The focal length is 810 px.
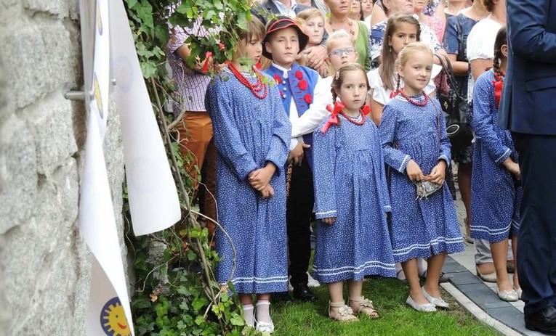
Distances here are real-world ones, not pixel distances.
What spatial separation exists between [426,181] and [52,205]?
3137 mm

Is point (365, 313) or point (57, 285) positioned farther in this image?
point (365, 313)

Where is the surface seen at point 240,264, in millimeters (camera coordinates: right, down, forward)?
(-203, 519, 4340)

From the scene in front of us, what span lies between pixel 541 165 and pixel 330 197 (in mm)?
1150

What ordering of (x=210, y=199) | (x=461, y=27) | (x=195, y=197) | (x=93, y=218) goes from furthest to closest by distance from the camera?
(x=461, y=27) > (x=210, y=199) > (x=195, y=197) > (x=93, y=218)

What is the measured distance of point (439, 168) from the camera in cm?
482

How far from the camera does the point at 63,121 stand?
2.18m

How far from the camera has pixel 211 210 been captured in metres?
4.90

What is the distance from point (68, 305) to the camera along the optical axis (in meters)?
2.25

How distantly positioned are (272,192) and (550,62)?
5.23 feet

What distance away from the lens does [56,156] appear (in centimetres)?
211

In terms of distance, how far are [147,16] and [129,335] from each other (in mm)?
1548

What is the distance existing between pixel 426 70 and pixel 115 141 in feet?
7.33

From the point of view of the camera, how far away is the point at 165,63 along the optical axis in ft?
12.1

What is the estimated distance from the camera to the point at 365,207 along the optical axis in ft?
15.3

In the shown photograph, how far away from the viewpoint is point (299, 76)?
4992mm

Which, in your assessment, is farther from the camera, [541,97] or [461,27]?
[461,27]

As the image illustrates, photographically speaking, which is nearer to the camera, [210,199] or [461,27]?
[210,199]

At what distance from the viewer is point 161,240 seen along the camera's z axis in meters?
3.74

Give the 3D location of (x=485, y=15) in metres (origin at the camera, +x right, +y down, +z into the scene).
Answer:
(1.70, -1.25, 6.60)

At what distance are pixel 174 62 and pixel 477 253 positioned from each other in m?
2.44

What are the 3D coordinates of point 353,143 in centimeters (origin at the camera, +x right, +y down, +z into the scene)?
(44, -14, 465)

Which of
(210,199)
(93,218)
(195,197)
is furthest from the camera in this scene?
(210,199)
